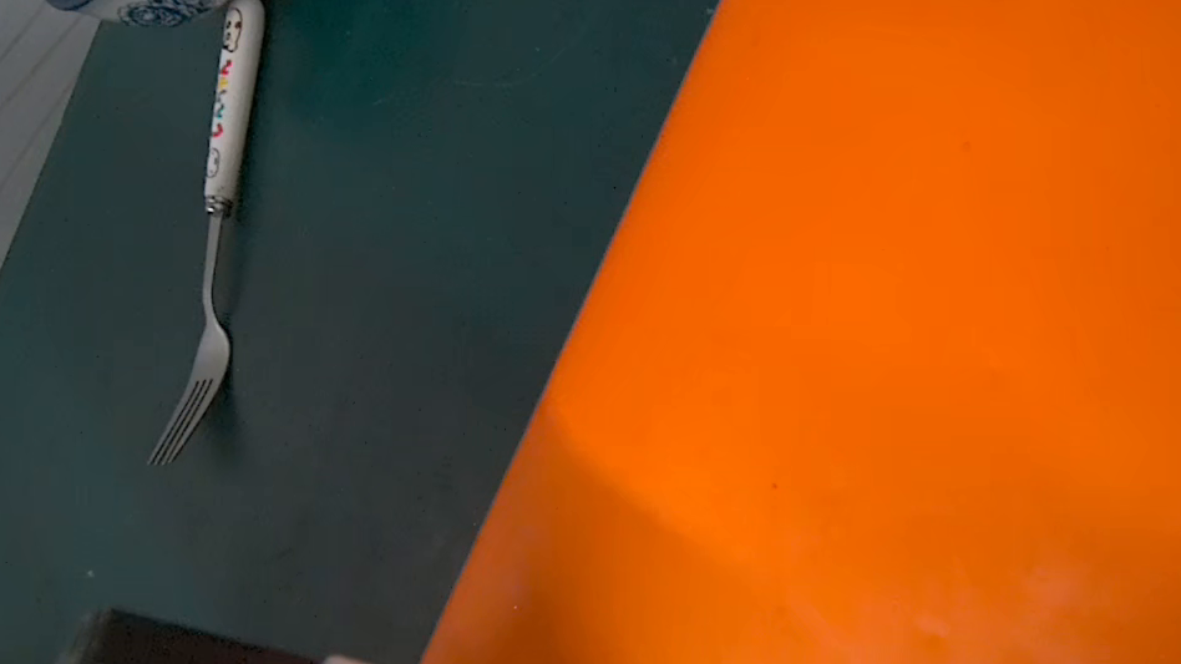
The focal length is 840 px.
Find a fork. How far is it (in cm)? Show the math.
Position in the image: (243, 21)
Edges: (181, 450), (259, 1)
Span in pixels = sqrt((259 - 181)^2 + (450 - 1)^2) = 456 px
Physical span: about 17.2 cm
Distance from the camera = focal length * physical span / span in pixels = 840 * 17.2 / 456 = 31.7 cm
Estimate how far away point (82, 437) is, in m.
0.37
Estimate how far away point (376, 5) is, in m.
0.30
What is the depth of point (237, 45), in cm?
33.2
